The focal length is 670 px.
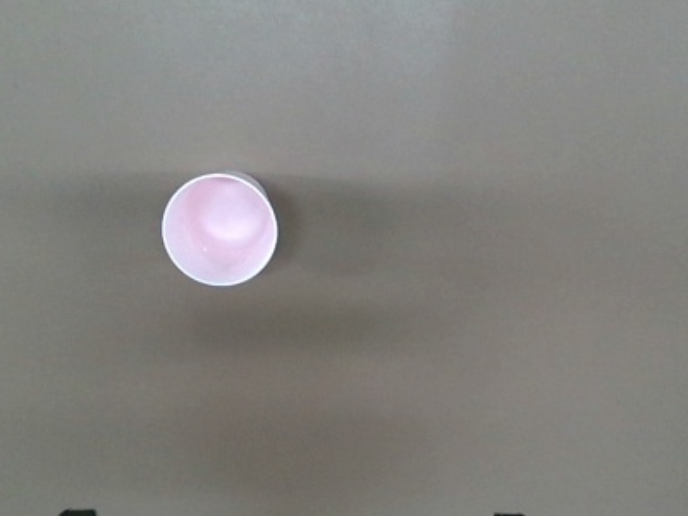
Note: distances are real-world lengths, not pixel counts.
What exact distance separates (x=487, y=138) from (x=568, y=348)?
0.196 metres

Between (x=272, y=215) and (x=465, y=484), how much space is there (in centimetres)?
31.6

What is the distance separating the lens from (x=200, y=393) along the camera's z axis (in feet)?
1.845

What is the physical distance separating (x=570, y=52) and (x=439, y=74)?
0.327ft

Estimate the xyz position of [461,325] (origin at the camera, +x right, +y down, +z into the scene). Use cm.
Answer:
(9.9, 5.7, 56.0)

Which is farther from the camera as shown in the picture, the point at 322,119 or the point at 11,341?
the point at 11,341

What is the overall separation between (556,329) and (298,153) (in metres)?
0.262

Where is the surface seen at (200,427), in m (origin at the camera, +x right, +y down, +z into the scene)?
(-0.124, 0.147, 0.571)

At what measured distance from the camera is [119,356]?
1.801 feet

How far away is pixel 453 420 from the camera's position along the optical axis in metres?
0.584

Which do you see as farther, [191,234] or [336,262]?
[336,262]

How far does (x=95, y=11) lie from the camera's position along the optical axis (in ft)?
1.556

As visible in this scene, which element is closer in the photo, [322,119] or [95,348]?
[322,119]

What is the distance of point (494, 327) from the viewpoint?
22.11 inches

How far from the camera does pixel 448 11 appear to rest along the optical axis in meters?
0.489

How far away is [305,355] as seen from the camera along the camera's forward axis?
0.559m

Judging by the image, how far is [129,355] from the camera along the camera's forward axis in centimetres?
54.9

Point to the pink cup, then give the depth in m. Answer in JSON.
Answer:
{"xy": [217, 231], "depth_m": 0.518}
